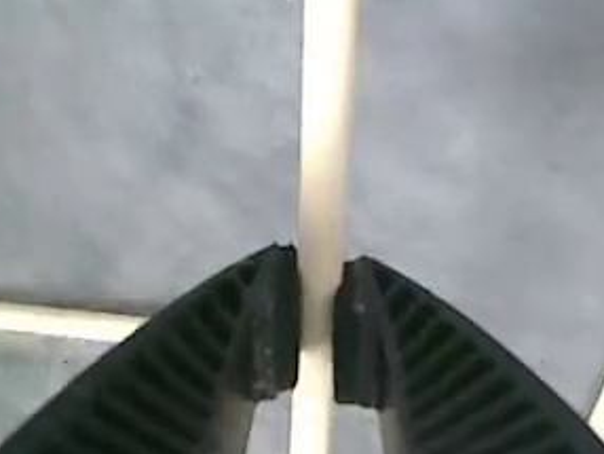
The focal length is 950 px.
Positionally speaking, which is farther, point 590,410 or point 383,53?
point 590,410

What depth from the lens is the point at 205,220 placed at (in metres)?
0.19

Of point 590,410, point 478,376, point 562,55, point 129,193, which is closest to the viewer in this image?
point 478,376

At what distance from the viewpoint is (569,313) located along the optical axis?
19.6 cm

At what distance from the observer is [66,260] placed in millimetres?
198

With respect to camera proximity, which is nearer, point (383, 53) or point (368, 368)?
point (368, 368)

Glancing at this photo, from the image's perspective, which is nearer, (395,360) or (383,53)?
(395,360)

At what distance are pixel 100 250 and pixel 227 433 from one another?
0.10 m

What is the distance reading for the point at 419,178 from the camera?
0.597 feet

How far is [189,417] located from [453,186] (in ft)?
0.31

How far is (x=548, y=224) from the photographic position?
0.607 ft

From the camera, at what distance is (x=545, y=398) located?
0.10 m

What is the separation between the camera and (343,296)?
129 millimetres

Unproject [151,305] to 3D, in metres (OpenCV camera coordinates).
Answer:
(-0.031, 0.016, 0.202)

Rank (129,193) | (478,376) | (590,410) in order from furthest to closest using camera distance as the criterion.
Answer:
1. (590,410)
2. (129,193)
3. (478,376)

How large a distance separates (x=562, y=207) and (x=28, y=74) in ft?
0.34

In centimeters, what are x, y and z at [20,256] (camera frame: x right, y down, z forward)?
(-5.6, 0.5, 19.8)

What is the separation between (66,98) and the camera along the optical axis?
0.586ft

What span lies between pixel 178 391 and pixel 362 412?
11.4 centimetres

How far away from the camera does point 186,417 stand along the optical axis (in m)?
0.10

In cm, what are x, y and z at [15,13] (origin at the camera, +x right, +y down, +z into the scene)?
(-5.0, -3.8, 17.1)

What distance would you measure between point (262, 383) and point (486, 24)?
80 millimetres

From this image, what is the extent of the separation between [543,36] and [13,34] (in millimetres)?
94
